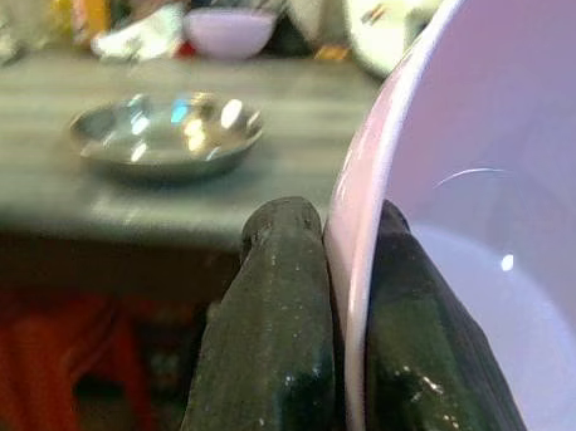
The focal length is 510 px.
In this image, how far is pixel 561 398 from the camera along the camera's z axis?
5.66 inches

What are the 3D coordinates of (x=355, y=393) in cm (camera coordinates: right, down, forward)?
(0.8, 2.2, 6.3)

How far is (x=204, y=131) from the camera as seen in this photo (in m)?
0.442

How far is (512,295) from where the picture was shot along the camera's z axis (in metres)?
0.141

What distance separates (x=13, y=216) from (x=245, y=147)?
0.568ft

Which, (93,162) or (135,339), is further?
(135,339)

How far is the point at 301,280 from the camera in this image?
6.6cm

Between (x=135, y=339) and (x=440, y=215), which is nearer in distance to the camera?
(x=440, y=215)

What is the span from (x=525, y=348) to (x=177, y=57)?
767 millimetres

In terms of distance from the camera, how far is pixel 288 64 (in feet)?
2.584

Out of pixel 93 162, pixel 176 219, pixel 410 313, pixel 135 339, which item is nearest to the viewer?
pixel 410 313

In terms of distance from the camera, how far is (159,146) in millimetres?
432

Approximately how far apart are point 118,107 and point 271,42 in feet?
1.497

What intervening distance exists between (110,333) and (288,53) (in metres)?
0.533

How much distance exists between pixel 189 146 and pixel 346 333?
15.23 inches

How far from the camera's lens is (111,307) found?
2.549 feet

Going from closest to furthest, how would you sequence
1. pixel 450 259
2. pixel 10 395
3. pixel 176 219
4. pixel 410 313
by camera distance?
pixel 410 313 < pixel 450 259 < pixel 176 219 < pixel 10 395

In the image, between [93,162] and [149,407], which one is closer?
[93,162]

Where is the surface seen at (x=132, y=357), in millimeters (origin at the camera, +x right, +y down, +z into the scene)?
(-269, 244, 881)

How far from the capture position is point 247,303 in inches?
2.52

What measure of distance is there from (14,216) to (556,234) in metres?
0.334

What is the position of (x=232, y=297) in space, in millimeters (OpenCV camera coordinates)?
(-7, 11, 67)

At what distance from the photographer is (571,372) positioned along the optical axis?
0.146 meters
